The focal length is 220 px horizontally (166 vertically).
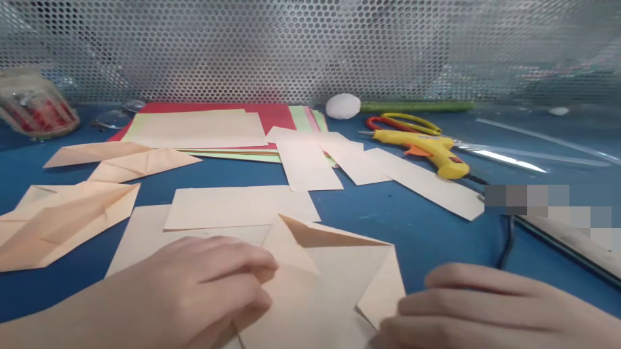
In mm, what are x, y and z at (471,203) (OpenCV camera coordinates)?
(167, 39, 296)

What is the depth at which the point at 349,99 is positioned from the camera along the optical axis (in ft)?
1.329

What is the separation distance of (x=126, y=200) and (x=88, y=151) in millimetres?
105

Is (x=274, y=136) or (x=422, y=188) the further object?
(x=274, y=136)

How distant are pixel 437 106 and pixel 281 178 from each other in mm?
421

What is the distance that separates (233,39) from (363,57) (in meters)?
0.288

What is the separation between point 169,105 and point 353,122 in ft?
1.209

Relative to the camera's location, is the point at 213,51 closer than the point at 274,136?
No

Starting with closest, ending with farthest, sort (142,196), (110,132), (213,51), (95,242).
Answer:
1. (95,242)
2. (142,196)
3. (110,132)
4. (213,51)

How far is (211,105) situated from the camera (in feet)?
1.312

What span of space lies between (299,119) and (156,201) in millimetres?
306

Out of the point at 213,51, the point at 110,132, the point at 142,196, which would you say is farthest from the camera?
the point at 213,51

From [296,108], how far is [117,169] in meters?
0.353

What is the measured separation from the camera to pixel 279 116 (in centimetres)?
39.9

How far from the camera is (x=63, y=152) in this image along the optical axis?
18.9 centimetres

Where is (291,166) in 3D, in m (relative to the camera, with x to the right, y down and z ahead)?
(-0.025, -0.014, 0.284)

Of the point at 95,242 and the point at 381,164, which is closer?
the point at 95,242

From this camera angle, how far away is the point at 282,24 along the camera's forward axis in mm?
397

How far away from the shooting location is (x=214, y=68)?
0.430 metres

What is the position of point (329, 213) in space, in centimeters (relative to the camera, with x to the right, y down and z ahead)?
(1.7, 5.2, 23.8)

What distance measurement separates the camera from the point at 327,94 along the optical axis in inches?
21.34

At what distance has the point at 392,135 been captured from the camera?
370mm

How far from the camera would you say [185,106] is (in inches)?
15.00
